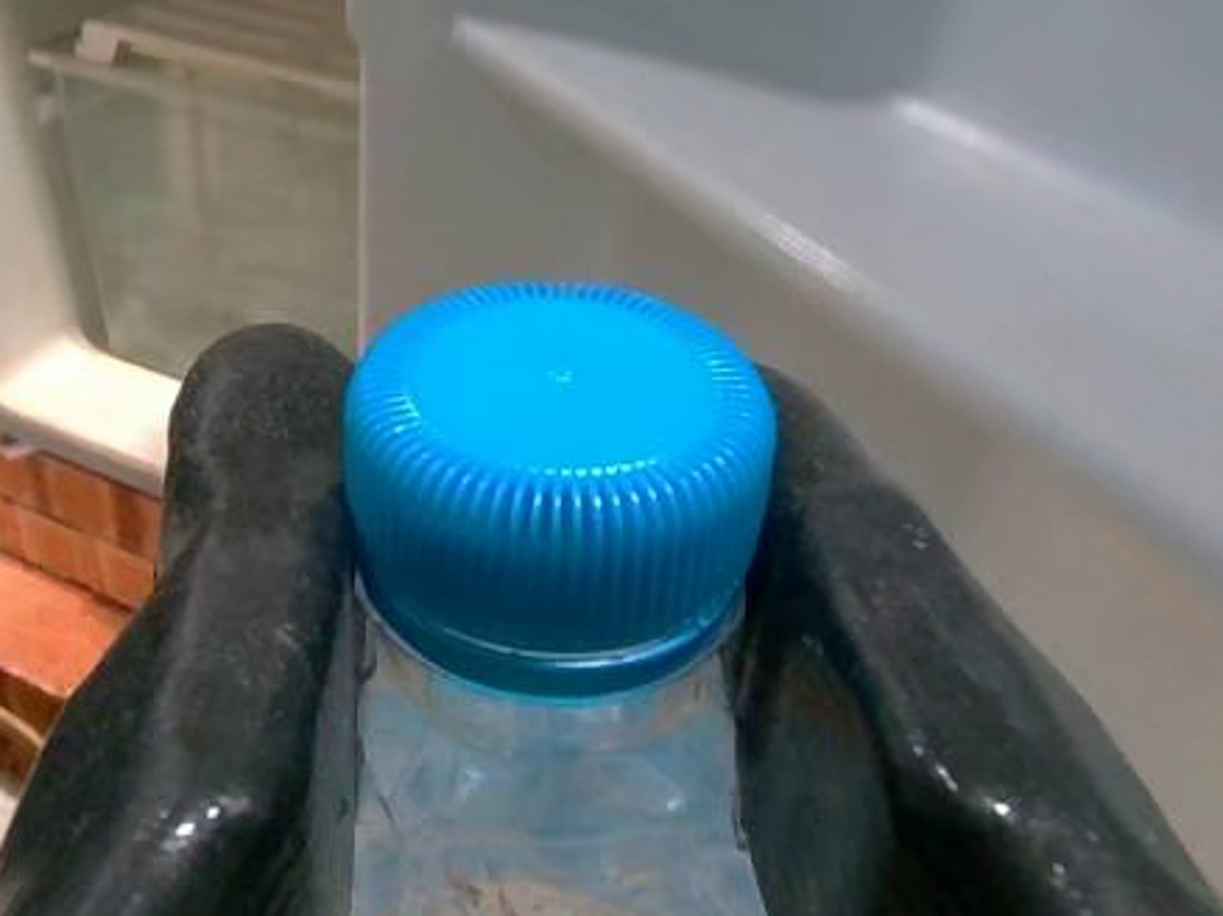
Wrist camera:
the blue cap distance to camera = 69 mm
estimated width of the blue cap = 27 mm
